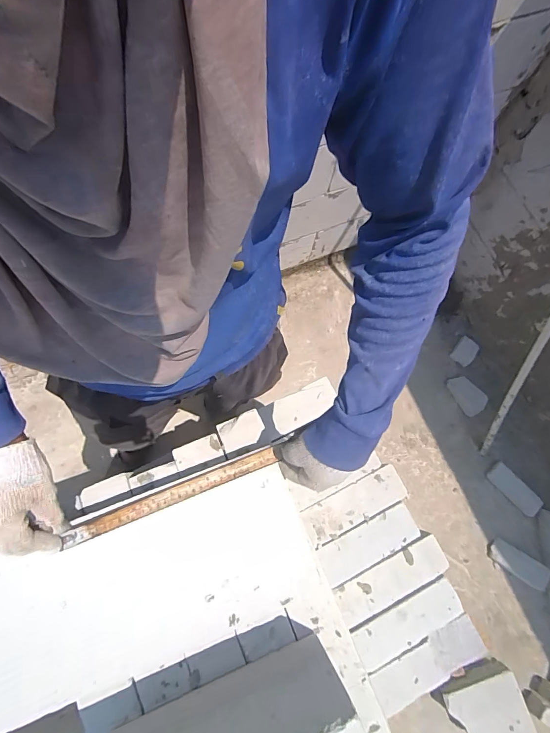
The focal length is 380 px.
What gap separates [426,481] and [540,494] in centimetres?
37.4

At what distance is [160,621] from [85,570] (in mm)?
114

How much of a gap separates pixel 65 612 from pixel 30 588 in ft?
0.175

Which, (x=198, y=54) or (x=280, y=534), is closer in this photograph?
(x=198, y=54)

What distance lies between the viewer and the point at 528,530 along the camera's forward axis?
1340 mm

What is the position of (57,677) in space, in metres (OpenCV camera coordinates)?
(-0.255, 0.364, 0.433)

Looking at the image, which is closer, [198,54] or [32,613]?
[198,54]

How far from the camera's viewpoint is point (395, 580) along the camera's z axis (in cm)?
75.3

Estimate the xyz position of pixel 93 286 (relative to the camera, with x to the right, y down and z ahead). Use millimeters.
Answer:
(-124, -54, 254)

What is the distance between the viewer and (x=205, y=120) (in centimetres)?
15.5

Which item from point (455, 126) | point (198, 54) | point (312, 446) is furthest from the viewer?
point (312, 446)

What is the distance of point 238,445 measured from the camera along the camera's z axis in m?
0.613

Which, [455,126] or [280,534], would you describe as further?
[280,534]

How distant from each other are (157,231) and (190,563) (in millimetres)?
435

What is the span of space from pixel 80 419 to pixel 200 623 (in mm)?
1035

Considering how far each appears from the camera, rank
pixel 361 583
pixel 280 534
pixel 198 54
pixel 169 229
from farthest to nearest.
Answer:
1. pixel 361 583
2. pixel 280 534
3. pixel 169 229
4. pixel 198 54

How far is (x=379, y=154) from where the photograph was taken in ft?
0.891

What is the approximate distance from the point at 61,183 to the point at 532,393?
5.220ft

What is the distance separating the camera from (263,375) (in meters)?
0.650

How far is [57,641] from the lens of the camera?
17.57 inches

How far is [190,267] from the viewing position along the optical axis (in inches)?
10.08

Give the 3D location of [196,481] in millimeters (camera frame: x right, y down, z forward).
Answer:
(-108, 156, 512)

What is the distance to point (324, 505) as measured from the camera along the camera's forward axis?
783mm
